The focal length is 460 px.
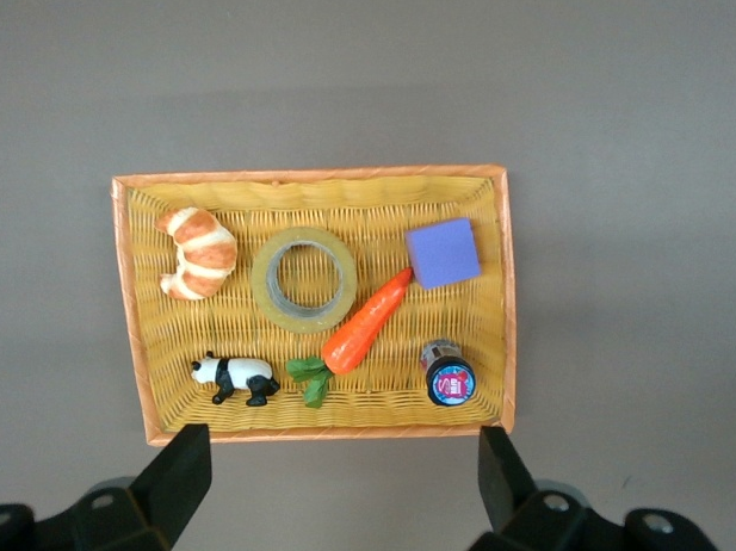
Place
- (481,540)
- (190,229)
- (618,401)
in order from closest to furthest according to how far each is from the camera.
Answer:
(481,540)
(190,229)
(618,401)

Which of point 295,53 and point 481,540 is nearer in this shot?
point 481,540

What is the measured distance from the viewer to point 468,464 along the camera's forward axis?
0.567 meters

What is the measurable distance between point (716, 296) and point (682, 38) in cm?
29.8

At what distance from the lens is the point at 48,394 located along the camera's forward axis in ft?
1.800

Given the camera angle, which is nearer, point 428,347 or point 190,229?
point 190,229

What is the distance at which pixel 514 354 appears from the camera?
0.482 m

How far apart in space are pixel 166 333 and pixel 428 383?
293 millimetres

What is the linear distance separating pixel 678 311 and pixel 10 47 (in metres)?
0.812

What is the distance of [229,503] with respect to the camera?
56.9 centimetres

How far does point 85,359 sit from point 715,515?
0.804 metres

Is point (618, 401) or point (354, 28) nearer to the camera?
point (354, 28)

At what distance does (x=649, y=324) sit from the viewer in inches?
21.56

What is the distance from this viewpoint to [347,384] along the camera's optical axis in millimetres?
545

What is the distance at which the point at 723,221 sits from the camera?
0.533m

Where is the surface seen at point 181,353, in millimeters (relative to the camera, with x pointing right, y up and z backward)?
(-213, -90, -530)

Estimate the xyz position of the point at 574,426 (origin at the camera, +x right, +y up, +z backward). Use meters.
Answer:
(0.254, -0.186, -0.562)

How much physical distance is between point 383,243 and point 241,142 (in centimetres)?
19.5

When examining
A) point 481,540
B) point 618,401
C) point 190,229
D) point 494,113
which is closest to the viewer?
point 481,540

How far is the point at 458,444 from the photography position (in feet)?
1.848

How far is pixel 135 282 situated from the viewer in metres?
0.481

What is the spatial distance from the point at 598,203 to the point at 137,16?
1.811 feet

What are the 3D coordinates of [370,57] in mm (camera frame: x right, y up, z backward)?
(3, 239, -508)
